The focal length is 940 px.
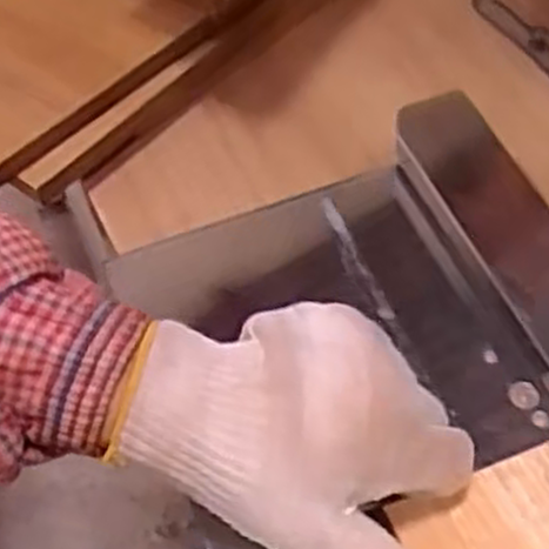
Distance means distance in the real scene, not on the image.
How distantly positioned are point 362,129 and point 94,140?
7.19 inches

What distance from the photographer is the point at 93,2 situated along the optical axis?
68.8cm

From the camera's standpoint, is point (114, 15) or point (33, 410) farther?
point (114, 15)

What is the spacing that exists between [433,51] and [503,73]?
58mm

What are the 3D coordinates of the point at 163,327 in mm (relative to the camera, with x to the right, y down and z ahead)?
(-47, 23, 399)

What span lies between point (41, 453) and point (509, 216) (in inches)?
11.19

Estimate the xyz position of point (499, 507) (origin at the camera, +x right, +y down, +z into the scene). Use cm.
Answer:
(9.7, 10.1, 39.8)

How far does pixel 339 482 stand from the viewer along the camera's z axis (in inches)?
14.21

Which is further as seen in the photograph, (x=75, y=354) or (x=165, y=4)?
(x=165, y=4)

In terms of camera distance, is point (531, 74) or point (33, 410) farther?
point (531, 74)

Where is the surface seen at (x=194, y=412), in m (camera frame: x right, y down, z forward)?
(-0.032, 0.055, 0.372)

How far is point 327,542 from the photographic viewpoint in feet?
1.214

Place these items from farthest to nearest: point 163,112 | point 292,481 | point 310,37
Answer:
point 310,37 > point 163,112 > point 292,481

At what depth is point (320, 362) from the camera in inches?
14.95

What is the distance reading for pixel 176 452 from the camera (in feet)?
1.219

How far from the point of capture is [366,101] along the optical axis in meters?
0.686

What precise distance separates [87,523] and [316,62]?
869 millimetres

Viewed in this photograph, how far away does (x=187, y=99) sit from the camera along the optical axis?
68.3 cm

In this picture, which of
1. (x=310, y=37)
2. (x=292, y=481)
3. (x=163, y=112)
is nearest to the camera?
(x=292, y=481)

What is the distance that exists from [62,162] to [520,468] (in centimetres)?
36.7

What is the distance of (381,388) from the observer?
37.1 centimetres

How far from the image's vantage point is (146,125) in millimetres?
664

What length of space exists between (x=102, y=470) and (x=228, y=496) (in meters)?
1.127
